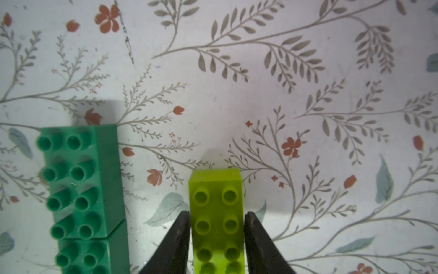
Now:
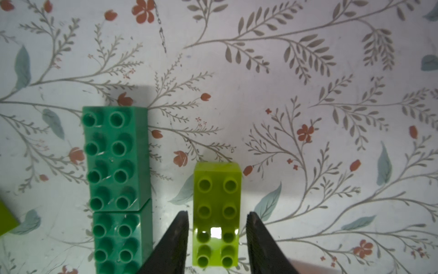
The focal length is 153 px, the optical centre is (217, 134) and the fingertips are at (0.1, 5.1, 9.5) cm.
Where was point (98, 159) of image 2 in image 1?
[60, 184]
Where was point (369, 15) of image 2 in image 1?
[363, 11]
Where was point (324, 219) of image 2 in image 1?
[316, 240]
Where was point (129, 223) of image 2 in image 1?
[95, 252]
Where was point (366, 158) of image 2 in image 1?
[362, 173]
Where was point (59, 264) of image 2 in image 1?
out of view
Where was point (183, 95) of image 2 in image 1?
[154, 109]
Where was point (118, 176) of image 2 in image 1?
[79, 203]
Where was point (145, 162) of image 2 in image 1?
[115, 182]
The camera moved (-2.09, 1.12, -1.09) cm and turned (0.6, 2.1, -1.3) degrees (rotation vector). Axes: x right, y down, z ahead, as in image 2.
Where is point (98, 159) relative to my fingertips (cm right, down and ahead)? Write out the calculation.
Match in image 1: (60, 184)
Lens distortion: small
Corrected for the turn = (60, 184) rotated by (-0.6, -2.1, 1.3) degrees = (46, 184)
Disparity in x = 46 - 98 = -52 px
Pixels from centre = 46 - 217 = -171 px
Depth = (focal length · move right - pixels from centre · move ahead) / disparity = (153 · (-2.09) - (-171) · (-1.09)) / (-52) = (-319.77 - 186.39) / (-52) = -506.16 / (-52) = 9.7 cm
Right of the camera = (x - centre x) · depth / focal length = (98 - 217) · 9.7 / 153 = -7.5 cm
Down from the camera = (y - centre y) · depth / focal length = (159 - 134) · 9.7 / 153 = 1.6 cm
Offset = (right, down, depth) - fingertips = (-7.5, 1.6, 9.7) - (0.1, 5.1, 9.5) = (-7.6, -3.5, 0.2) cm
Between the fingers? no
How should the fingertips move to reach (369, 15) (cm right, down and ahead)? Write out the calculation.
Match in image 1: (363, 11)
Lens distortion: small
Corrected for the turn = (363, 11) rotated by (-0.6, -2.1, 1.3) degrees = (354, 21)
Disparity in x = 354 - 369 = -15 px
Pixels from centre = 354 - 217 = 137 px
Depth = (focal length · move right - pixels from centre · move ahead) / disparity = (153 · (-2.09) - 137 · (-1.09)) / (-15) = (-319.77 - (-149.33)) / (-15) = -170.44 / (-15) = 11.4 cm
Right of the camera ≈ 11.4 cm
Down from the camera ≈ -8.2 cm
Offset = (right, down, depth) - fingertips = (11.4, -8.2, 11.4) - (0.1, 5.1, 9.5) = (11.3, -13.3, 1.9) cm
Between the fingers? no
